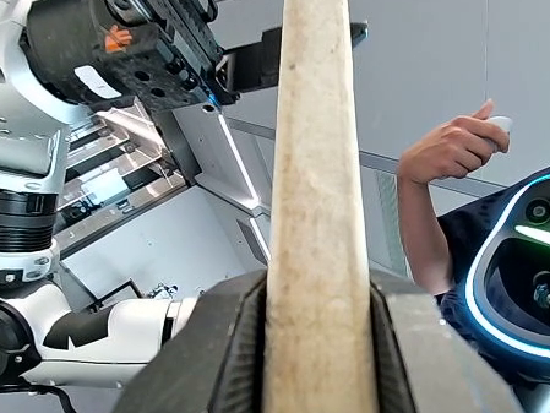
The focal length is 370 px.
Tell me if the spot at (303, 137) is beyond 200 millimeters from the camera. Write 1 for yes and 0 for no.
0
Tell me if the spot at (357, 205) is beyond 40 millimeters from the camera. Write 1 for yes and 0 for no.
1
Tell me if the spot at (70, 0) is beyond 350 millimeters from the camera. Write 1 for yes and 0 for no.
0
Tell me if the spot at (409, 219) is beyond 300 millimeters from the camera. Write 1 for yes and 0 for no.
1
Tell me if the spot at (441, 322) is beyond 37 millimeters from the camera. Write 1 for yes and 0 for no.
1
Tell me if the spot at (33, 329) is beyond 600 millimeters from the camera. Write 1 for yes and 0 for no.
0
